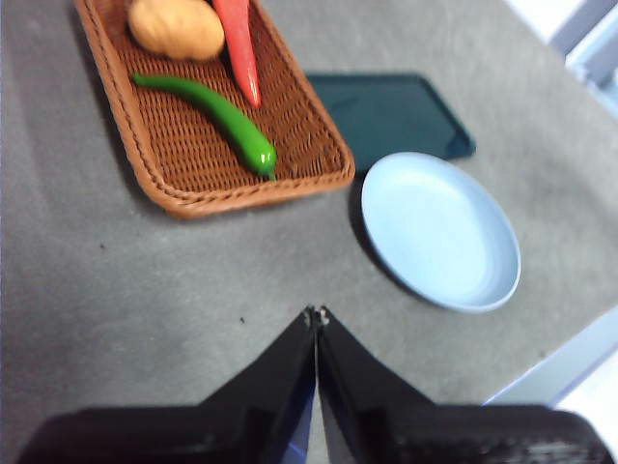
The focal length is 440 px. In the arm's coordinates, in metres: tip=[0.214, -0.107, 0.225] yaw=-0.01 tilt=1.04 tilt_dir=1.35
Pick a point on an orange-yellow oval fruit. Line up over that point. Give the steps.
Orange-yellow oval fruit: at (178, 27)
Where the gripper would land: (208, 456)
Error right in the picture ~ -0.093 m
Error up in the picture ~ 0.360 m
Picture right, in the arm's axes = (cos(yaw), sin(yaw)) = (cos(-0.01), sin(-0.01)) = (1.000, -0.010)
Picture up, in the arm's axes = (-sin(yaw), cos(yaw)) = (0.010, 1.000)
Move = error right * picture right + error up * picture up = -0.093 * (1.000, -0.010) + 0.360 * (0.010, 1.000) = (-0.089, 0.361) m
Goal = tip + move = (0.214, -0.107) + (-0.089, 0.361) = (0.125, 0.254) m
Length of the move = sqrt((-0.089)**2 + 0.361**2) = 0.372 m
Lined up before the move (within 0.02 m)? 0.372 >= 0.02, so no
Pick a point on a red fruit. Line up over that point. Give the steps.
Red fruit: at (238, 43)
Where the gripper would land: (208, 456)
Error right in the picture ~ -0.033 m (measured in the arm's xy plane; from this camera angle, the point appears right of the landing spot)
Error up in the picture ~ 0.383 m
Picture right, in the arm's axes = (cos(yaw), sin(yaw)) = (cos(-0.01), sin(-0.01)) = (1.000, -0.010)
Picture up, in the arm's axes = (-sin(yaw), cos(yaw)) = (0.010, 1.000)
Move = error right * picture right + error up * picture up = -0.033 * (1.000, -0.010) + 0.383 * (0.010, 1.000) = (-0.029, 0.383) m
Goal = tip + move = (0.214, -0.107) + (-0.029, 0.383) = (0.185, 0.276) m
Length of the move = sqrt((-0.029)**2 + 0.383**2) = 0.384 m
Lined up before the move (within 0.02 m)? 0.384 >= 0.02, so no
